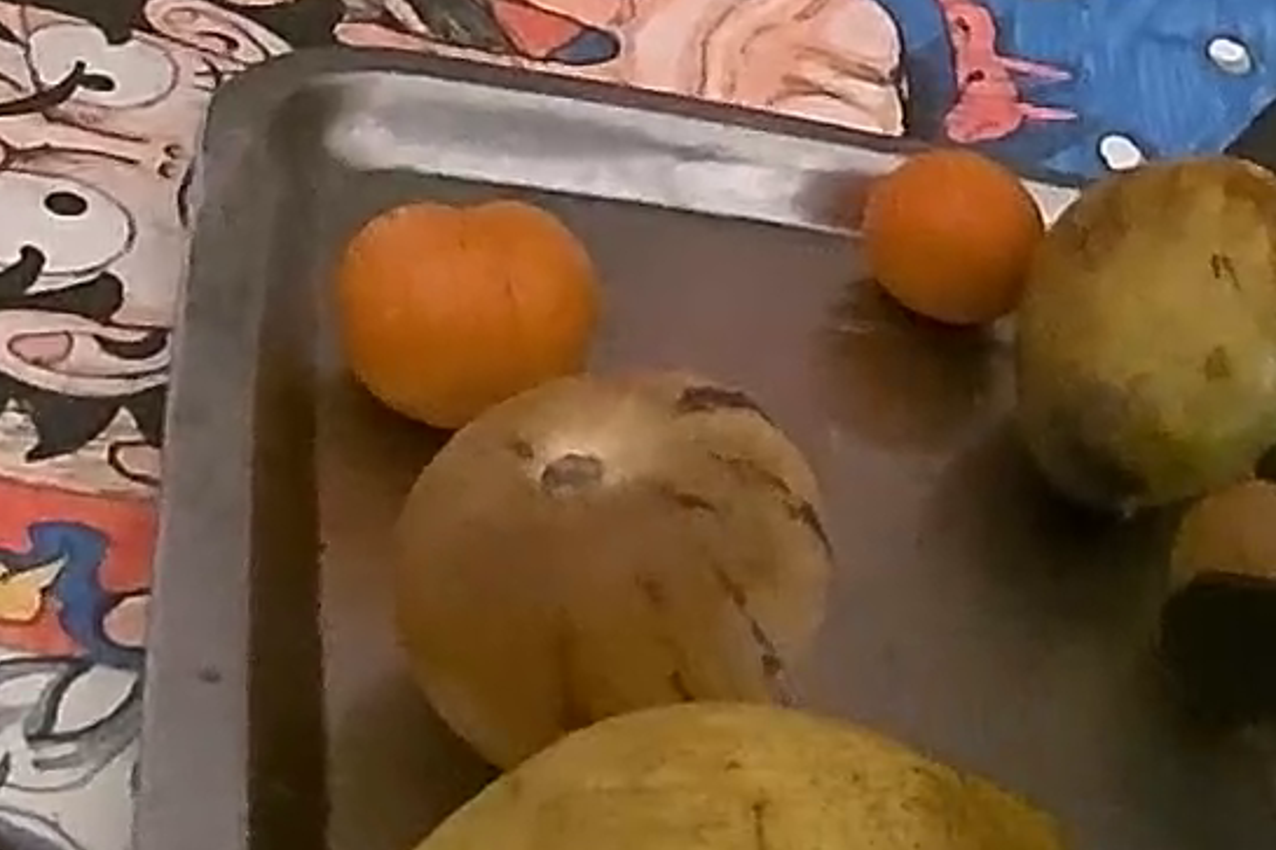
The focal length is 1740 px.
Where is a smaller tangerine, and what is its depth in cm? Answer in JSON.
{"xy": [951, 235], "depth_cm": 30.1}
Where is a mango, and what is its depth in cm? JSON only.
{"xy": [1174, 328], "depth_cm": 25.7}
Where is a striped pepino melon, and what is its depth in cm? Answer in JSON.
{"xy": [612, 563], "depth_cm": 17.6}
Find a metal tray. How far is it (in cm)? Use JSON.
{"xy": [232, 535], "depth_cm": 19.4}
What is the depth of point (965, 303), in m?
0.304
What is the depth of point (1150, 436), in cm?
25.6
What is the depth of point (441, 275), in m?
0.230
